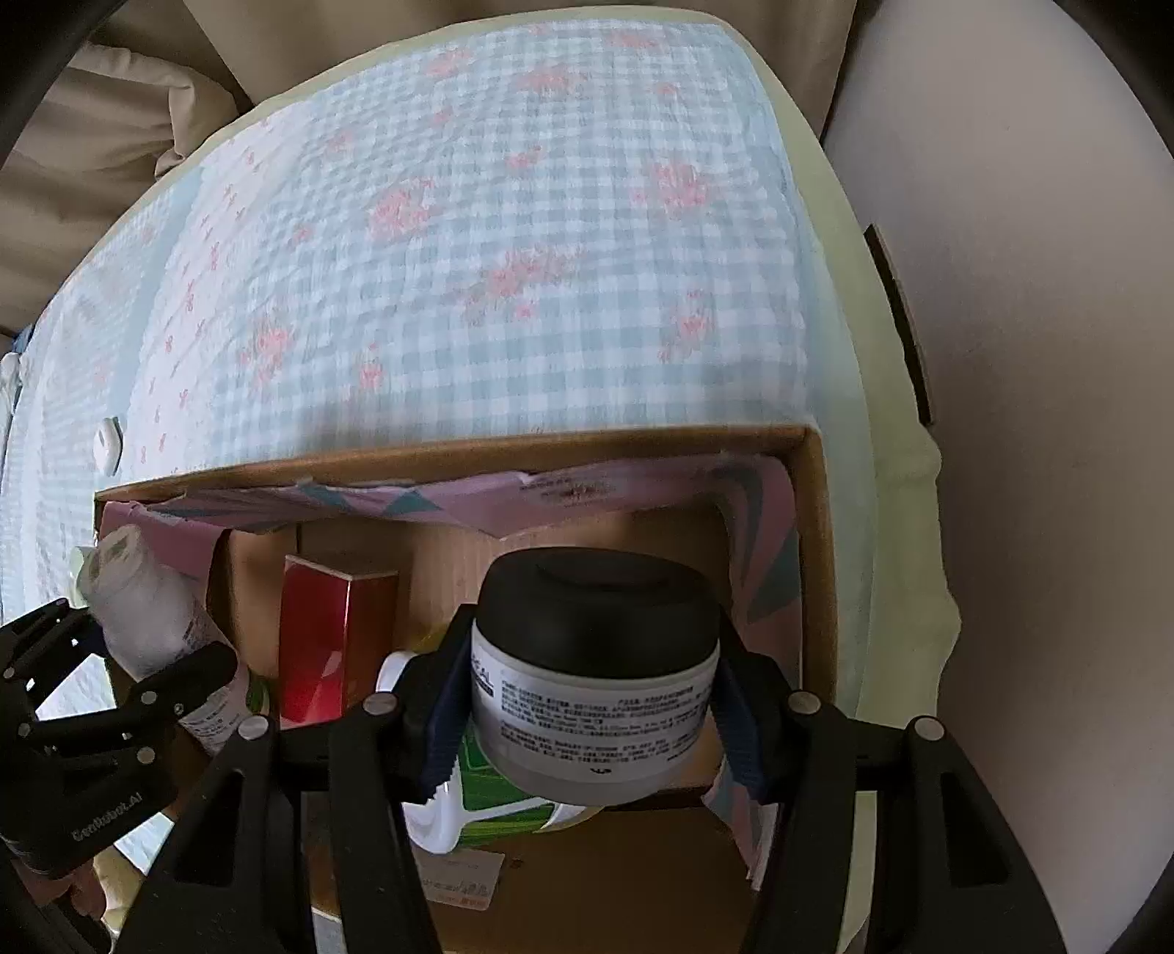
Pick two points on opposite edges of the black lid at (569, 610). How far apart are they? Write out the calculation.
Physical size ≈ 5.0 cm
Opposite edges: (478, 601), (718, 625)
Apparent size = sqrt((718 - 478)^2 + (625 - 601)^2) = 241 px
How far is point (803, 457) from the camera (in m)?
0.093
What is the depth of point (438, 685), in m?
0.081
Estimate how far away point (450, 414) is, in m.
0.204
